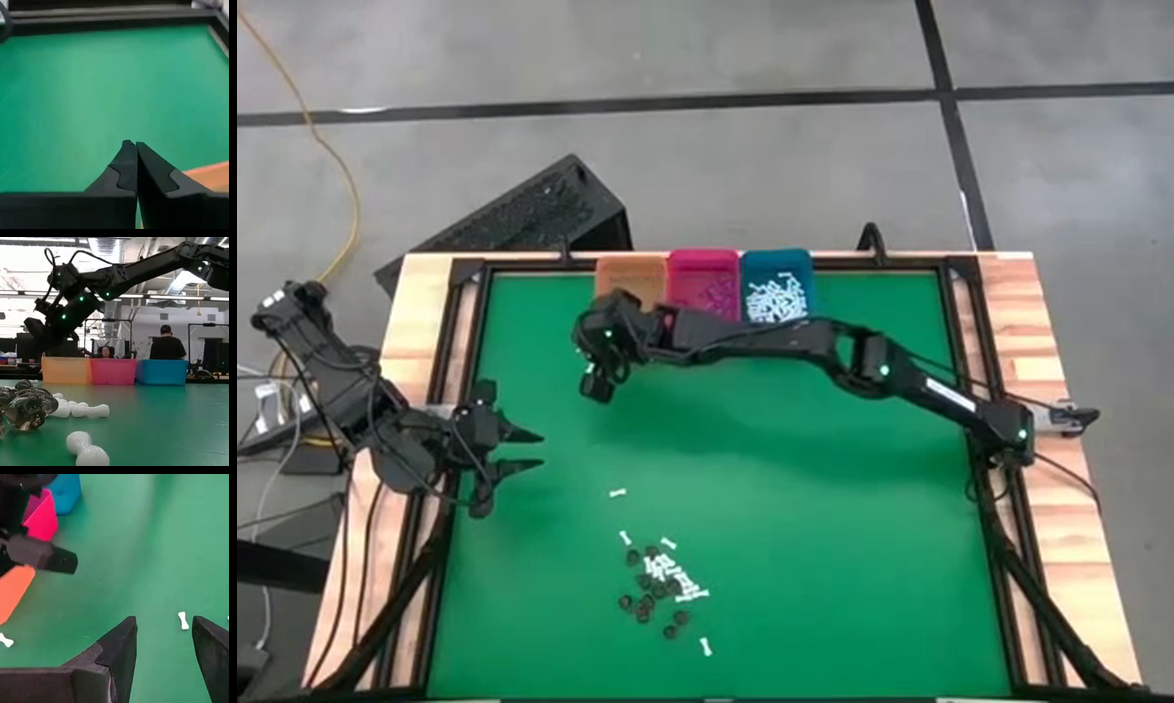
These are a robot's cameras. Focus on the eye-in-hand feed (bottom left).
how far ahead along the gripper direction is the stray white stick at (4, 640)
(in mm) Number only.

120

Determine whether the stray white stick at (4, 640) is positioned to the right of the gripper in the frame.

no

